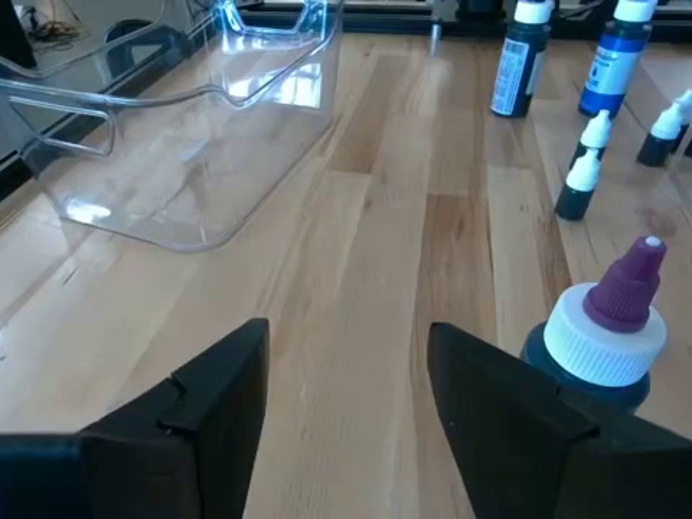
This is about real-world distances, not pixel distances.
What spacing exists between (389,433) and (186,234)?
17.7 centimetres

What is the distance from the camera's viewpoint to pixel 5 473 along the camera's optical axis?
0.033 metres

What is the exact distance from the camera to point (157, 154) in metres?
0.266

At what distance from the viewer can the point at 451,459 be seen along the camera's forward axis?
0.198 m

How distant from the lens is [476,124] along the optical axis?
1.452ft

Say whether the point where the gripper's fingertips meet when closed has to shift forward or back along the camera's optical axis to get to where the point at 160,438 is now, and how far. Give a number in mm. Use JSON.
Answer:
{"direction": "back", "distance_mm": 56}

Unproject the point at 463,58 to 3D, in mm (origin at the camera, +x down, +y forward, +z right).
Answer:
(-246, 581, 143)

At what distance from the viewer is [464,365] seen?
0.290 ft

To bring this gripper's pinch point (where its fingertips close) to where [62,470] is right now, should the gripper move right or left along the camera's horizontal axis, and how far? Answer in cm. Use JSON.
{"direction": "left", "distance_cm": 2.4}

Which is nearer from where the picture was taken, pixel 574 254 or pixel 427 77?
pixel 574 254

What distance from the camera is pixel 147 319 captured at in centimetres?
25.5

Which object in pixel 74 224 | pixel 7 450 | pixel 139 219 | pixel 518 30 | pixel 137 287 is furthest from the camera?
pixel 518 30

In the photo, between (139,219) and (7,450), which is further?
(139,219)

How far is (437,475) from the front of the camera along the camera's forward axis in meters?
0.193

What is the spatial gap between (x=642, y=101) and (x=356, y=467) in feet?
1.546

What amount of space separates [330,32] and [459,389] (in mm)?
354

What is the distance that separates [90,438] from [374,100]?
19.21 inches

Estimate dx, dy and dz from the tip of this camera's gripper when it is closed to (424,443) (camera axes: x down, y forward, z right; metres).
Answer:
(0.060, 0.094, 0.031)

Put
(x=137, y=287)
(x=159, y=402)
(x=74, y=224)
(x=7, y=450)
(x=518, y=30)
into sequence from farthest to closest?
(x=518, y=30) → (x=74, y=224) → (x=137, y=287) → (x=159, y=402) → (x=7, y=450)

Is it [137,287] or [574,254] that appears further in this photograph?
[574,254]

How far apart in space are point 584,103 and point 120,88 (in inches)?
18.19

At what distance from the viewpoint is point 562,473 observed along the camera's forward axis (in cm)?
6.2

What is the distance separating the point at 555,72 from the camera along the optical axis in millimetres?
539

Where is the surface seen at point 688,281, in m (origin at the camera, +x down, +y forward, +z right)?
(0.013, 0.283, 0.199)

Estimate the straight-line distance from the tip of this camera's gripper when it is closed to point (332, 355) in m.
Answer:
0.133

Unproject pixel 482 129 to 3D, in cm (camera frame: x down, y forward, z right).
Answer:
(-11.9, 43.5, 12.3)

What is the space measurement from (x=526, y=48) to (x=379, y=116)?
5.43 inches
